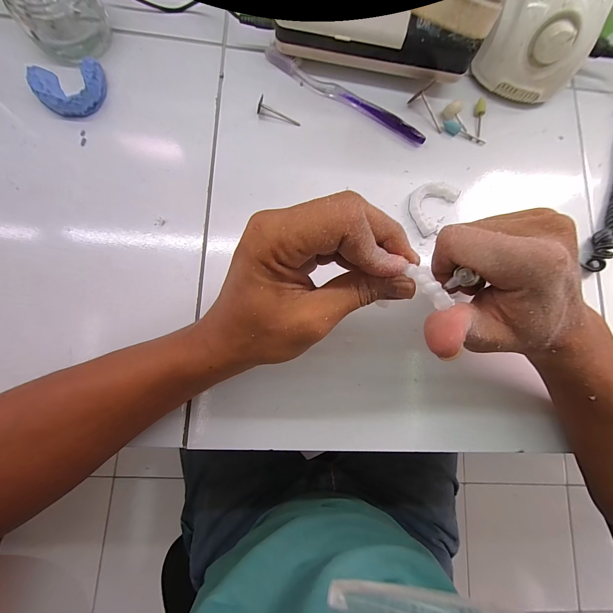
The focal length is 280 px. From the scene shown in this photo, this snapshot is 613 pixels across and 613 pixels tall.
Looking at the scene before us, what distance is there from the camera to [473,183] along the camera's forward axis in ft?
0.955

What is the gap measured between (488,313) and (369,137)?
0.219m

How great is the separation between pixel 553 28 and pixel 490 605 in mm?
1417

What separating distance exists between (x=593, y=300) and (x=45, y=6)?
59.2 centimetres

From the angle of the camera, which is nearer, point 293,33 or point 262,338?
point 262,338

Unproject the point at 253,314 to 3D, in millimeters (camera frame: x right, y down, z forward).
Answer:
(-29, 4, 151)

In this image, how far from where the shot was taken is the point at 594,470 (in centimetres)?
23.3

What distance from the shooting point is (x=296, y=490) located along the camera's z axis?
45.2 centimetres

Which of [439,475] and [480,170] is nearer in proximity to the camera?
[480,170]

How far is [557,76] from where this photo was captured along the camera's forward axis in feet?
0.932

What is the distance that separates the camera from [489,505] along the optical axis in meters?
0.948

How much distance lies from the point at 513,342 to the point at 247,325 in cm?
16.2

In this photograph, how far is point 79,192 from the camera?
1.674ft

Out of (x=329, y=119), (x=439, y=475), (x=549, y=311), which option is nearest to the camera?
(x=549, y=311)

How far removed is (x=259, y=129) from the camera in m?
0.283

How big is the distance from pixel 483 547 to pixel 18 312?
1.552m

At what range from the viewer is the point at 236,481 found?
1.569ft

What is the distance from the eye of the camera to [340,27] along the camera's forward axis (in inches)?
9.99

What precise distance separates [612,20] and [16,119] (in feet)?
2.507

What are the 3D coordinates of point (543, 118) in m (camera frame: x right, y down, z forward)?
(0.269, -0.213, 0.315)

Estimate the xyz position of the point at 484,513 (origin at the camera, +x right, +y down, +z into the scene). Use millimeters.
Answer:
(615, 714, 958)

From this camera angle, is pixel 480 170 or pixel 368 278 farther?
pixel 480 170

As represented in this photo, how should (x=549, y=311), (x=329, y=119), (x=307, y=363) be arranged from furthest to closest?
(x=329, y=119), (x=307, y=363), (x=549, y=311)
